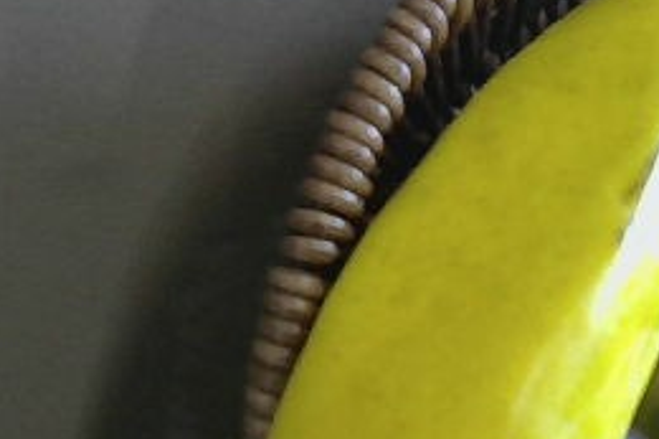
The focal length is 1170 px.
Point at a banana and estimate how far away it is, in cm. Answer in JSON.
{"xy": [482, 353], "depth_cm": 13.6}
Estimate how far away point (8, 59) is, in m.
0.176
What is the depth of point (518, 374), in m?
0.135
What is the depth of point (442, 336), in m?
0.138
